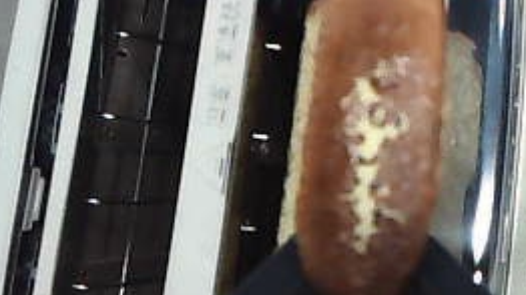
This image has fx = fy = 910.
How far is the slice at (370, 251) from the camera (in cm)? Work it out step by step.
Actual size ≈ 1.4 cm
Edge pixels: (298, 247), (421, 254)
Apparent size = √((421 - 298)² + (254 - 247)²) = 123 px
Depth = focal length · actual size / apparent size = 910 · 1.4 / 123 = 10.4 cm
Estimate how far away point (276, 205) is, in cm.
25.3
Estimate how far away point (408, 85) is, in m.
0.105
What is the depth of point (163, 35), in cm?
28.7
